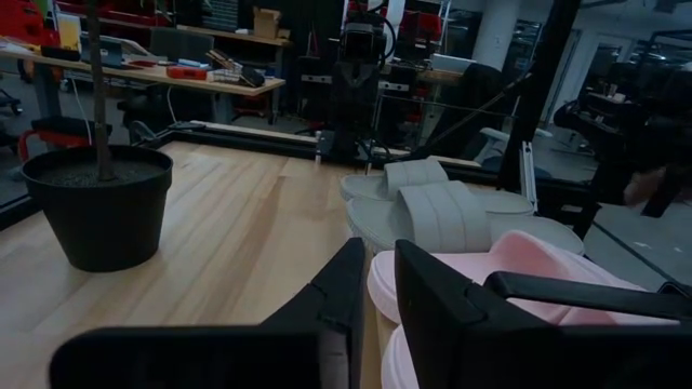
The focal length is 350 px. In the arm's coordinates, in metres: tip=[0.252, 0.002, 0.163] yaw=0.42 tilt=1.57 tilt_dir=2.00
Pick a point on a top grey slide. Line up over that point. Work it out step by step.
Top grey slide: pixel (436, 216)
Spot straight below the gripper: below the image
Offset right in the image ≈ 0.086 m
Offset up in the image ≈ 0.223 m
Image right, in the arm's axes = (cos(yaw), sin(yaw)) = (cos(0.42), sin(0.42)) = (0.913, 0.408)
Image up, in the arm's axes = (-sin(yaw), cos(yaw)) = (-0.408, 0.913)
Move = offset right × image right + offset up × image up = 0.086 × (0.913, 0.408) + 0.223 × (-0.408, 0.913) = (-0.012, 0.239) m
New position = tip + move = (0.252, 0.002) + (-0.012, 0.239) = (0.240, 0.241) m
Length of the move = √((-0.012)² + 0.239²) = 0.239 m
Lined up before the move (within 0.02 m)? 0.239 ≥ 0.02, so no
